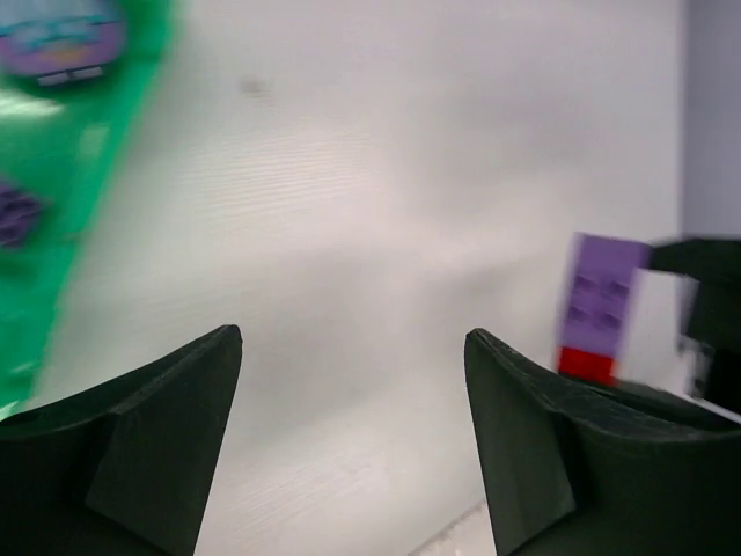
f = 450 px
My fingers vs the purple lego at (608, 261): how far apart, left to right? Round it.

right: 13 cm

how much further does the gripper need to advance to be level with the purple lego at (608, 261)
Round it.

7 cm

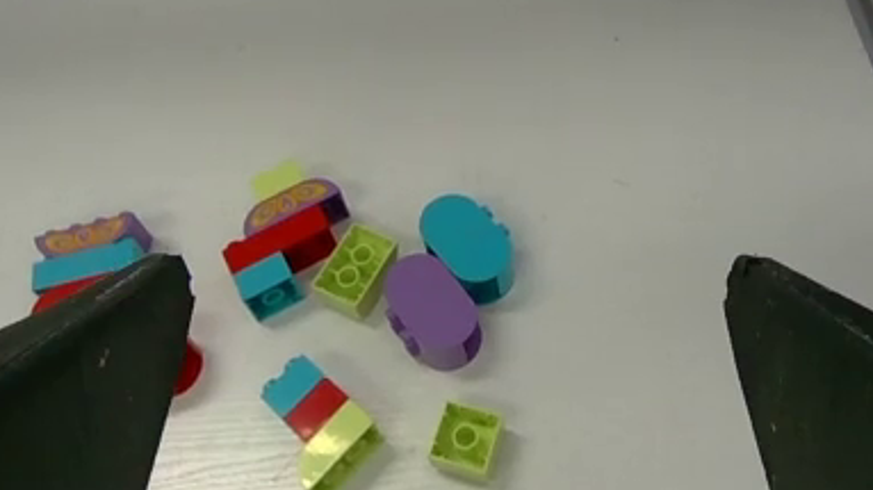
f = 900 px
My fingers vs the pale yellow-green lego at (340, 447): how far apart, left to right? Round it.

left: 6 cm

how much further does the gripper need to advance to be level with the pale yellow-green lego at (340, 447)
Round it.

10 cm

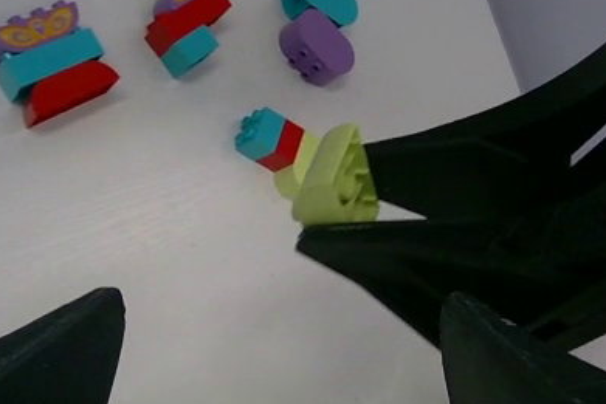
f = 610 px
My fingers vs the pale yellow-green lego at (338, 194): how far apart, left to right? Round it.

right: 2 cm

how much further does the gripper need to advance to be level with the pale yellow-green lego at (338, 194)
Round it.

7 cm

